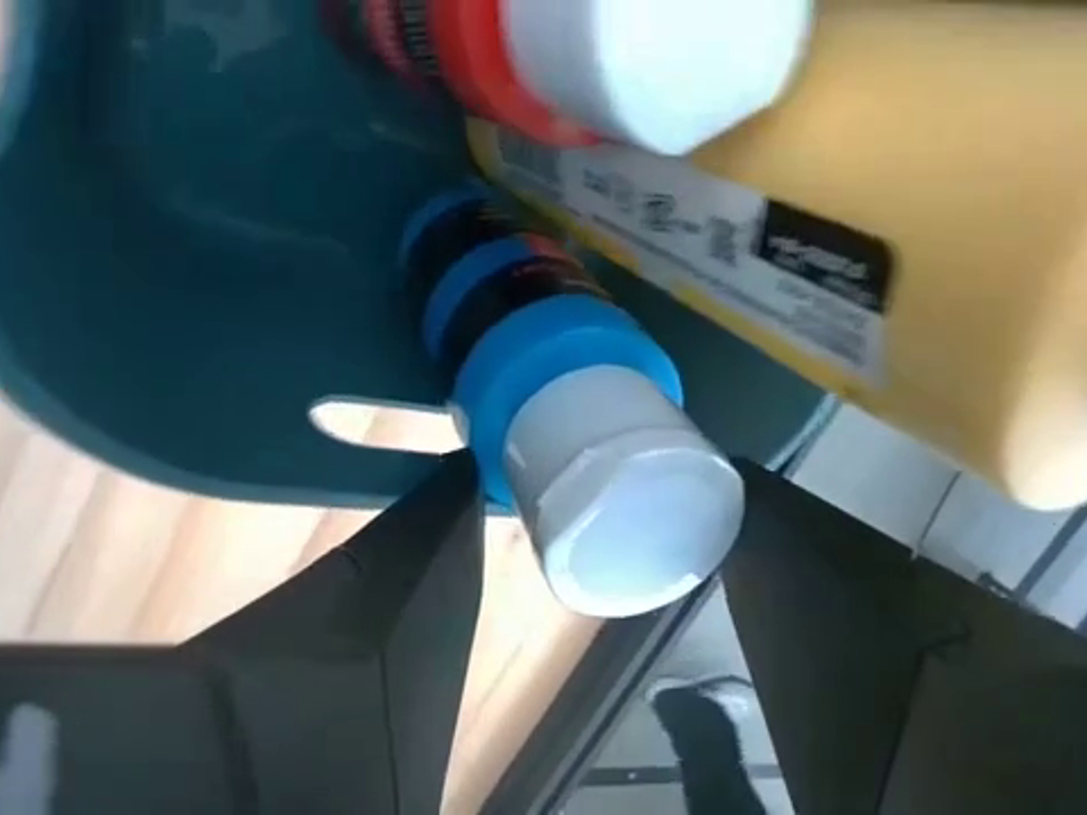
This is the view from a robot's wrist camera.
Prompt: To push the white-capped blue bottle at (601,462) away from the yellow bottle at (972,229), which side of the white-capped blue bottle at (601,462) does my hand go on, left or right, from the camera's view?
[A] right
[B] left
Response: [A] right

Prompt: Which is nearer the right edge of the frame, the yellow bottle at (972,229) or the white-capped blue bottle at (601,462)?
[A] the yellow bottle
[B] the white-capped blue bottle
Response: [A] the yellow bottle

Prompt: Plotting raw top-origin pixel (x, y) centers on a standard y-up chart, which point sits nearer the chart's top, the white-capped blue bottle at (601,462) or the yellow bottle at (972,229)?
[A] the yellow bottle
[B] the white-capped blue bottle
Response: [B] the white-capped blue bottle

